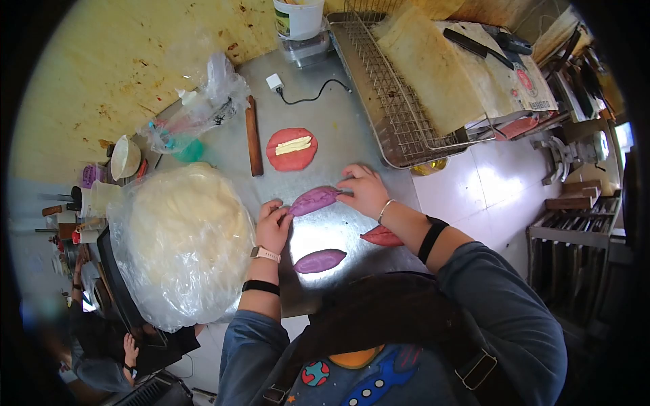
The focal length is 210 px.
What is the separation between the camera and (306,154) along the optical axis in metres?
0.50

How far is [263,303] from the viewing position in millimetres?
345

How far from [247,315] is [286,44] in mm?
637

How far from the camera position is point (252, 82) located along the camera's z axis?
1.830 feet

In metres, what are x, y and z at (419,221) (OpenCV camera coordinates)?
(0.174, 0.040, 0.344)

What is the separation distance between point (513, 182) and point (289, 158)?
190.4cm

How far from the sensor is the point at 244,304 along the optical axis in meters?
0.35

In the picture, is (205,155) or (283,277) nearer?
(205,155)

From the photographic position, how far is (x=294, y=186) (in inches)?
20.17

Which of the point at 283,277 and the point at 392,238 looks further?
the point at 283,277

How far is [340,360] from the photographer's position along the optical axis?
0.19m

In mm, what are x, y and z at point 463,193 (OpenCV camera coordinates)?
(995, -41, 1228)

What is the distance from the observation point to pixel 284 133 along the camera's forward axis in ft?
1.67

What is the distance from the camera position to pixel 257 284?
1.262 ft

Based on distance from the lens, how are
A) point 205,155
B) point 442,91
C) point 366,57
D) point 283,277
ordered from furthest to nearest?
point 283,277 > point 205,155 > point 366,57 > point 442,91

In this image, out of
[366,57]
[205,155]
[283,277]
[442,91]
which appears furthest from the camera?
[283,277]

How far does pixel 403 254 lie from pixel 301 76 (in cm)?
56.3

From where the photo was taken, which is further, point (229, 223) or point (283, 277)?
point (283, 277)

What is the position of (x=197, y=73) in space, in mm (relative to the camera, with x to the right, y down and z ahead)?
(-382, -386, 463)

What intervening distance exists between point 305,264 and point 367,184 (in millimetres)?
234

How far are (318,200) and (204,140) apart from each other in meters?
0.41

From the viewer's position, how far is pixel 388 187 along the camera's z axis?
0.48 m

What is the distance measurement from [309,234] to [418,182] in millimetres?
1030
